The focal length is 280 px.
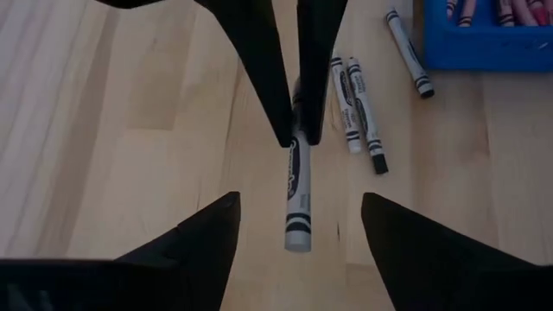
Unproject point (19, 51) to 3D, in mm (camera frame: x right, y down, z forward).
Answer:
(-249, -102, 266)

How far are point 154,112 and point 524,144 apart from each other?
0.884 feet

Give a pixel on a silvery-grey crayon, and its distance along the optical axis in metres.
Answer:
(297, 203), 0.095 metres

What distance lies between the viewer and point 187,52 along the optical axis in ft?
0.782

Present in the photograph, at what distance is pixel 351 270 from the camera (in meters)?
0.177

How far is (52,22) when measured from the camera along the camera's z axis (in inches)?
10.64

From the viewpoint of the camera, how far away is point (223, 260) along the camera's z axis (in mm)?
83

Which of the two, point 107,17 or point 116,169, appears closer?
point 116,169

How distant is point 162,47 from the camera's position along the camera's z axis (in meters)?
0.244

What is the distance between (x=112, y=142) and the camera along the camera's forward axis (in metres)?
0.226

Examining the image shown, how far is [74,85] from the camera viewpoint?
246 mm

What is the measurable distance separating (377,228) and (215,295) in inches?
2.17

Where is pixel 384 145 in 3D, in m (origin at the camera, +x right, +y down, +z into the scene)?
(0.074, -0.009, 0.195)

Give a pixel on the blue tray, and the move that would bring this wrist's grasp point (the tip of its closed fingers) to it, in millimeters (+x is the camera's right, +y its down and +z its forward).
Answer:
[484,43], offset (109, -85, 50)

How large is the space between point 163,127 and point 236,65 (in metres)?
0.077

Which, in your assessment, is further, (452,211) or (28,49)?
(28,49)

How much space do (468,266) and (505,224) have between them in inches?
6.11

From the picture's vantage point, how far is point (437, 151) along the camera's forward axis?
18.9 cm

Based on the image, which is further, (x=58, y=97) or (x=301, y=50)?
(x=58, y=97)
